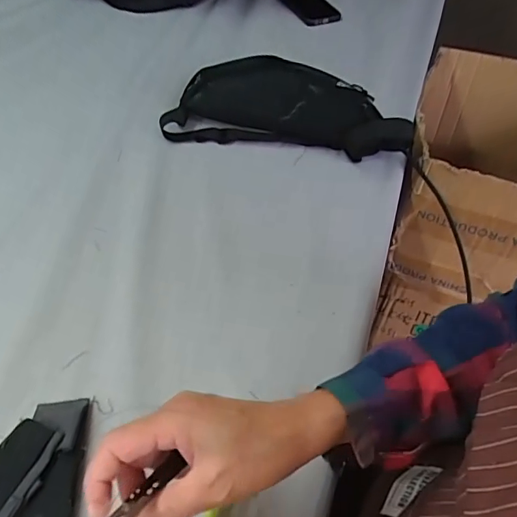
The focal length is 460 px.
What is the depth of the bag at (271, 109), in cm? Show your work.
Edge pixels: (160, 115), (411, 144)
True span ~ 34.4 cm
Span in the image = sqrt((411 - 160)**2 + (144 - 115)**2) = 253 px
Distance = focal length * true span / span in the image = 460 * 34.4 / 253 = 62.5 cm
